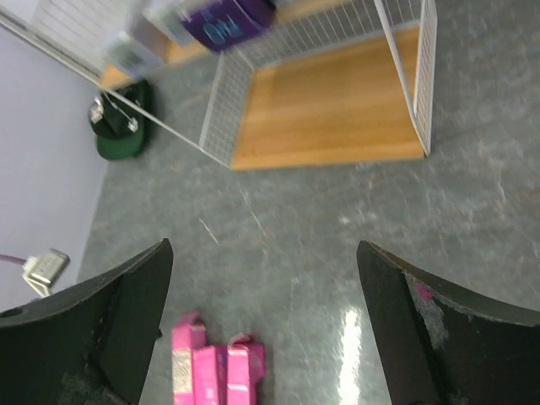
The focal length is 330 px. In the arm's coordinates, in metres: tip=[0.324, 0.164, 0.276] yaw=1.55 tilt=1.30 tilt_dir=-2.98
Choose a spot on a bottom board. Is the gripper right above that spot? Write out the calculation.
Bottom board: at (326, 107)
Where the gripper would land: (398, 299)
Offset right in the image ≈ -0.057 m
Offset up in the image ≈ 0.265 m
Image right, in the arm's axes = (cos(yaw), sin(yaw)) = (cos(1.55), sin(1.55)) = (0.021, 1.000)
Image up, in the arm's axes = (-sin(yaw), cos(yaw)) = (-1.000, 0.021)
Move = offset right * image right + offset up * image up = -0.057 * (0.021, 1.000) + 0.265 * (-1.000, 0.021) = (-0.266, -0.051) m
Goal = tip + move = (0.324, 0.164) + (-0.266, -0.051) = (0.058, 0.113) m
Length of the move = sqrt((-0.266)^2 + (-0.051)^2) = 0.271 m
Lined up (within 0.02 m)? 0.271 >= 0.02, so no
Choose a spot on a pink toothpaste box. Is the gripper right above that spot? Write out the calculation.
Pink toothpaste box: at (245, 353)
Where the gripper would land: (398, 299)
Offset right in the image ≈ -0.178 m
Offset up in the image ≈ -0.057 m
Image right, in the arm's axes = (cos(yaw), sin(yaw)) = (cos(1.55), sin(1.55)) = (0.021, 1.000)
Image up, in the arm's axes = (-sin(yaw), cos(yaw)) = (-1.000, 0.021)
Move = offset right * image right + offset up * image up = -0.178 * (0.021, 1.000) + (-0.057) * (-1.000, 0.021) = (0.053, -0.179) m
Goal = tip + move = (0.324, 0.164) + (0.053, -0.179) = (0.377, -0.015) m
Length of the move = sqrt(0.053^2 + (-0.179)^2) = 0.187 m
Lined up (within 0.02 m)? 0.187 >= 0.02, so no
